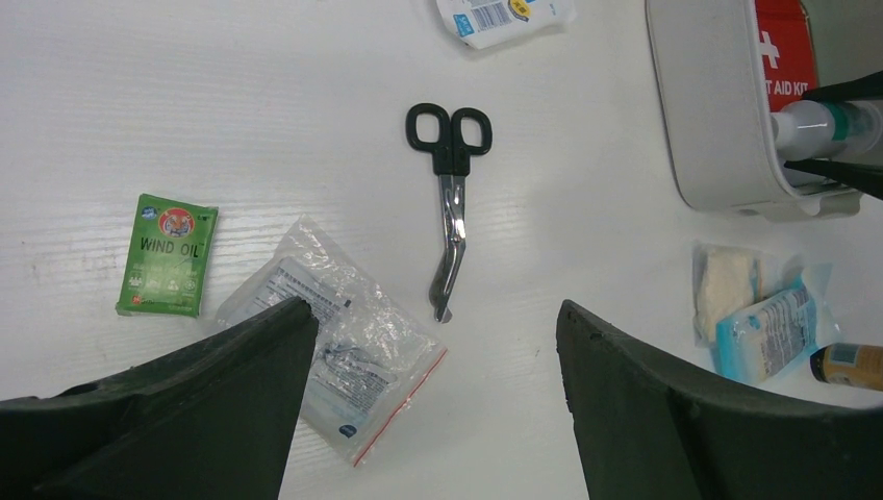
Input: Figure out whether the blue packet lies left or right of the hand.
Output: For alignment with the blue packet, the direction of travel is right.
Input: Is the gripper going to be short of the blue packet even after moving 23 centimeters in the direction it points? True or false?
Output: false
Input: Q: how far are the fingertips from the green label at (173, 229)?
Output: Straight-line range from the fingertips to the green label at (173, 229): 15.1 centimeters.
